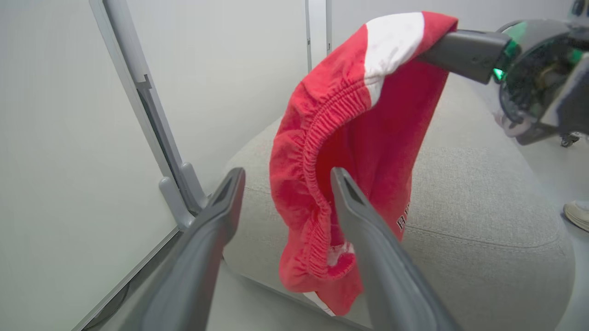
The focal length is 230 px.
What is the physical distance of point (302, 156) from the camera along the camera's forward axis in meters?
0.14

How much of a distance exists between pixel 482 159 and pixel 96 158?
720 millimetres

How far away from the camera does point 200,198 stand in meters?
0.74

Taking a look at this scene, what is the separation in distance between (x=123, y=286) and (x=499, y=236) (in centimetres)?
76.6

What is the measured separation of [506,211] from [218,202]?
1.121ft

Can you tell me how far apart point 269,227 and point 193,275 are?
0.31m

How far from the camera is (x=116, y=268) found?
518 mm

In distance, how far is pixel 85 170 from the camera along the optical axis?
1.449 ft

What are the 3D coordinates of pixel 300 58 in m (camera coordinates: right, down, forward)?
(0.034, -0.591, 1.324)

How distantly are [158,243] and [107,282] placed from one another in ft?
0.47

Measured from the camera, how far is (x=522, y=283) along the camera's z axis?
9.11 inches

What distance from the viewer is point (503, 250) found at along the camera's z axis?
24.2 cm

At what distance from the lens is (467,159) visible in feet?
1.11

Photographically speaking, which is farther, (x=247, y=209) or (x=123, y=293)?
(x=123, y=293)

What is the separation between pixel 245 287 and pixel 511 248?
0.55 m

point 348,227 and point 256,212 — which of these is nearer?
point 348,227

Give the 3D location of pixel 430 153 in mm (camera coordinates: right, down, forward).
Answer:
(219, -8, 359)

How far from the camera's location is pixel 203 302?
62 mm

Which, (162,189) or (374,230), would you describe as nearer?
(374,230)

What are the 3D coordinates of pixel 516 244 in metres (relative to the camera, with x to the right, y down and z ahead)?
(0.251, 0.099, 0.241)

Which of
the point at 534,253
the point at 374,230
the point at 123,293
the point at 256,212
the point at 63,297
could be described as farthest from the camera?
the point at 123,293

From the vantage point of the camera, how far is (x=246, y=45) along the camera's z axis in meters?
0.86

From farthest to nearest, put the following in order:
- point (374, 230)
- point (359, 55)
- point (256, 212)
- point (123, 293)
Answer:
point (123, 293)
point (256, 212)
point (359, 55)
point (374, 230)
